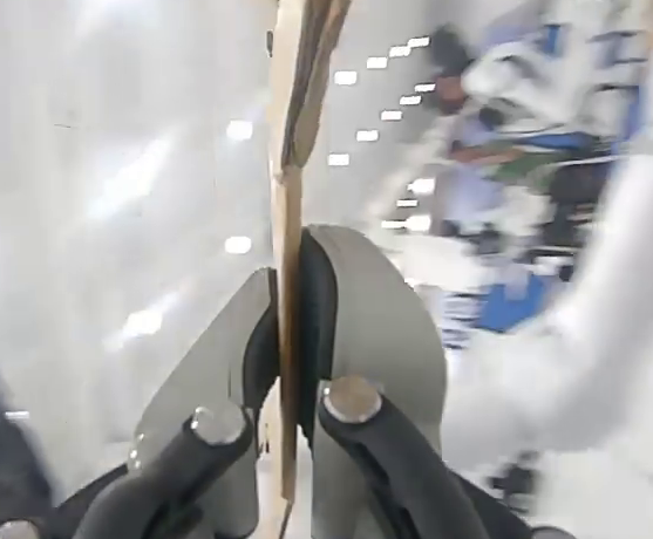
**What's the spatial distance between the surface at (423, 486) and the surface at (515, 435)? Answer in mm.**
580

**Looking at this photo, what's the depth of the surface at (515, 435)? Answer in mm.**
605

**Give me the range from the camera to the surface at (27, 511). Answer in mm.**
427

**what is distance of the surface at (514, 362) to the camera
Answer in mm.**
606

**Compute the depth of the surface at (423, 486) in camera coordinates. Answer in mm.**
75

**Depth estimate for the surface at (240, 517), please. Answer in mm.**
90

